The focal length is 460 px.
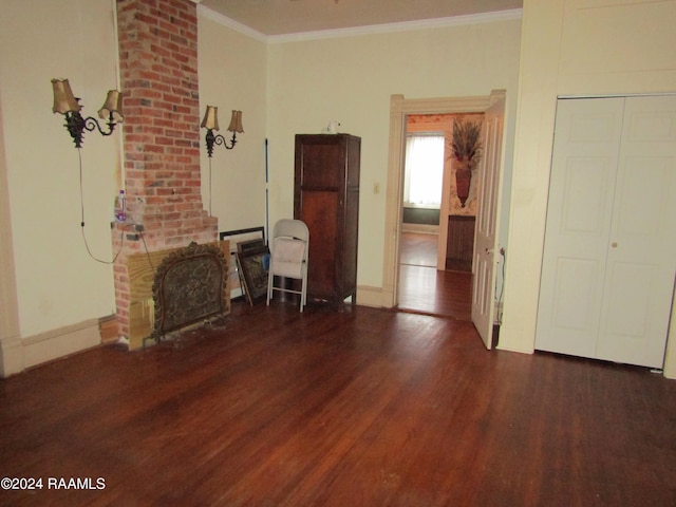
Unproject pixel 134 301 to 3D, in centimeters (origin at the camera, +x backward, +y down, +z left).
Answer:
(-393, 41, 174)

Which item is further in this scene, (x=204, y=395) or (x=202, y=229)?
(x=202, y=229)

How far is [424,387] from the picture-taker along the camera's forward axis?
340 cm

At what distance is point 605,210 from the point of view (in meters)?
3.82

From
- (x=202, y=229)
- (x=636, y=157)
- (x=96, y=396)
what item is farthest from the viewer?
(x=202, y=229)

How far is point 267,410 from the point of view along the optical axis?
300 centimetres

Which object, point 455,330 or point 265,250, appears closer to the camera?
point 455,330

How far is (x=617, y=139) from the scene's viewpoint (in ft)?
12.2

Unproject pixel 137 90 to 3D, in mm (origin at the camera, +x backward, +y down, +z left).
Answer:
(-3822, -1362, 1670)

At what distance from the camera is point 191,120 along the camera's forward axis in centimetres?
432

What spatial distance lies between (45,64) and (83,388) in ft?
7.80

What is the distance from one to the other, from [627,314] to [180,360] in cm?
374

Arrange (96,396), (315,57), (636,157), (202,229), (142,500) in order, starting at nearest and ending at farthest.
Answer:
(142,500) → (96,396) → (636,157) → (202,229) → (315,57)

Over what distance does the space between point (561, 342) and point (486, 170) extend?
1.76 meters

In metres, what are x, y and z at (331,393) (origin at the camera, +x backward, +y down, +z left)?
(-3.26, 1.00, 0.05)

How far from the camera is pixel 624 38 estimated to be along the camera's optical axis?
3.56 metres

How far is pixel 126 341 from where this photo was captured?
159 inches

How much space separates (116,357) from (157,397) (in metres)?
0.88

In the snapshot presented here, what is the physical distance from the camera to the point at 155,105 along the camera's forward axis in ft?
12.9

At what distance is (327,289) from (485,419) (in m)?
2.64

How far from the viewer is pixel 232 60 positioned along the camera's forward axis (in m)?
5.16

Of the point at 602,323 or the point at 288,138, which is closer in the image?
the point at 602,323

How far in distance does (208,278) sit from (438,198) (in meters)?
8.86
